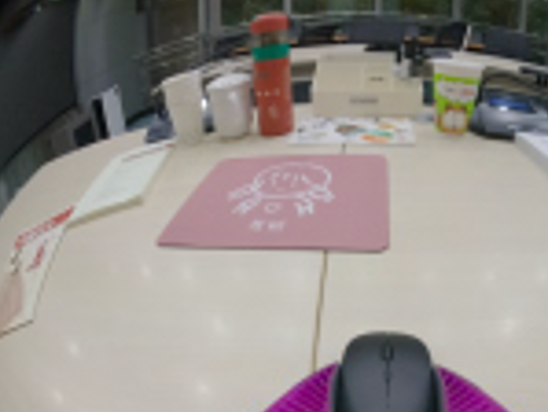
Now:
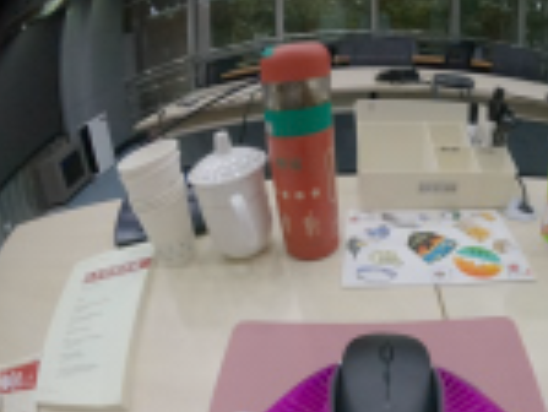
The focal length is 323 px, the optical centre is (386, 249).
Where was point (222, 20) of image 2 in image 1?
[233, 0]
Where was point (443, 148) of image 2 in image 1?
[372, 78]
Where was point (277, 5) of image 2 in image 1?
out of view
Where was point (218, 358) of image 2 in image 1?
[206, 173]
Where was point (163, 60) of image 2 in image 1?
[173, 38]
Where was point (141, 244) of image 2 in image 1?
[166, 139]
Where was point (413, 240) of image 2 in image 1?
[339, 128]
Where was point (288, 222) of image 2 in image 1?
[260, 111]
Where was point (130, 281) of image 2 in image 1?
[157, 153]
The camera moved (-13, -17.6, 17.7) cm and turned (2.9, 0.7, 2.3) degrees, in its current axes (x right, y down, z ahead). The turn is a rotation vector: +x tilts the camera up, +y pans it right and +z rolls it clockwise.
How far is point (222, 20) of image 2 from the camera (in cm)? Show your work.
In image 1: (233, 0)
Lens distortion: too large to triangulate
Depth by eye ≈ 325.2 cm
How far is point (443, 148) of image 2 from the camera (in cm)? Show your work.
In image 1: (372, 78)
Lens distortion: too large to triangulate
Depth by eye ≈ 44.3 cm
